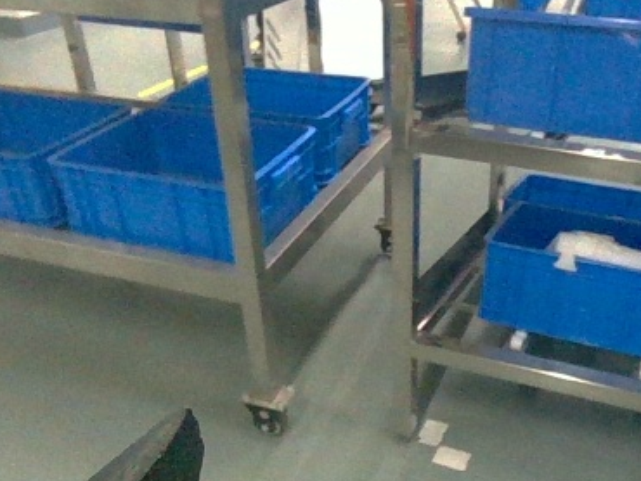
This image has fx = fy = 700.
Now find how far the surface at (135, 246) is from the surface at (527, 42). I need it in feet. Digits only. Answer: 2.7
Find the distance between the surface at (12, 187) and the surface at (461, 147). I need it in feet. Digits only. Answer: 3.1
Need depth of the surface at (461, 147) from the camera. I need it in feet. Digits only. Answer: 3.5
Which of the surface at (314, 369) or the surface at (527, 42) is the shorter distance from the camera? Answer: surface at (527, 42)
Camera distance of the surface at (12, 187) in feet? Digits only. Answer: 4.9
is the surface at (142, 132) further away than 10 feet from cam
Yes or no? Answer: No.
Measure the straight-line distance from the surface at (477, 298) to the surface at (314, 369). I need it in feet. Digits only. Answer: 1.4
